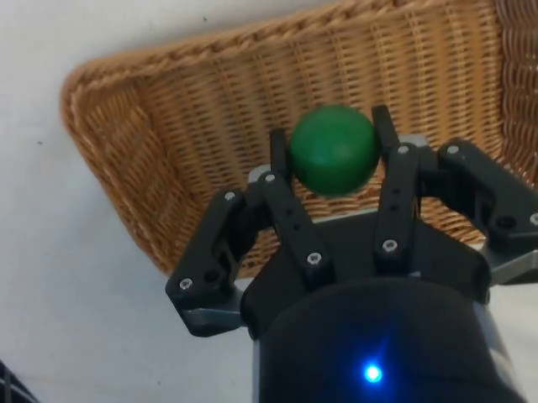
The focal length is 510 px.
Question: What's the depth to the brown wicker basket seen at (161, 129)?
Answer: 36.8 cm from the camera.

